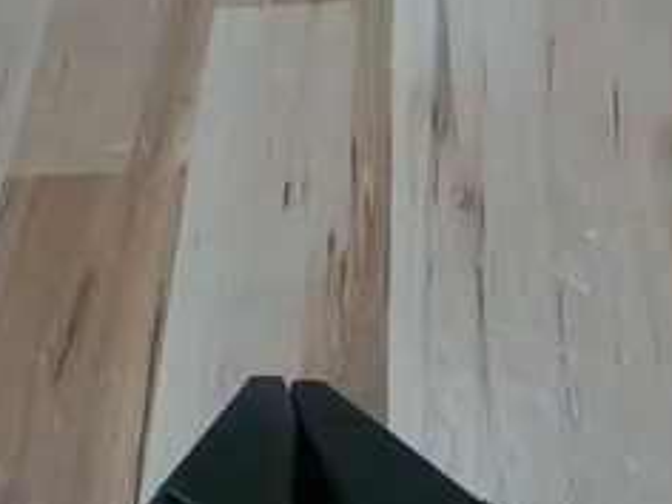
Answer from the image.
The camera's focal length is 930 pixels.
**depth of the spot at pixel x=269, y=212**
It's roughly 19.7 centimetres from the lens.

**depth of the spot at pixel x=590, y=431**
It's roughly 16.6 centimetres from the lens.

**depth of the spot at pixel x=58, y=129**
It's roughly 21.7 centimetres from the lens.

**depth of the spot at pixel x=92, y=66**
It's roughly 22.7 centimetres from the lens.

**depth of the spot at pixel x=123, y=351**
It's roughly 18.3 centimetres from the lens.

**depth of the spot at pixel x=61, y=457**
It's roughly 17.2 centimetres from the lens.

